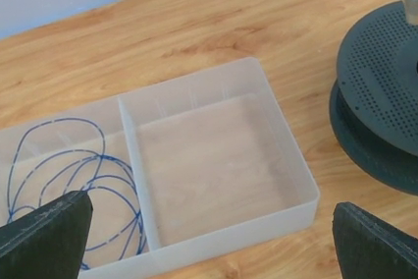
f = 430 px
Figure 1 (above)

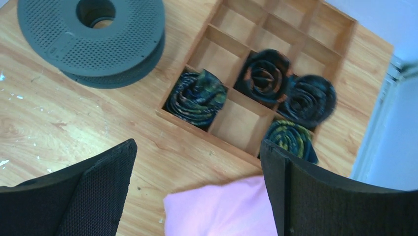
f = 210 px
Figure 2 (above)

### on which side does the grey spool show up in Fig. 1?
Right

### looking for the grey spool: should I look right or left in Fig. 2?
Left

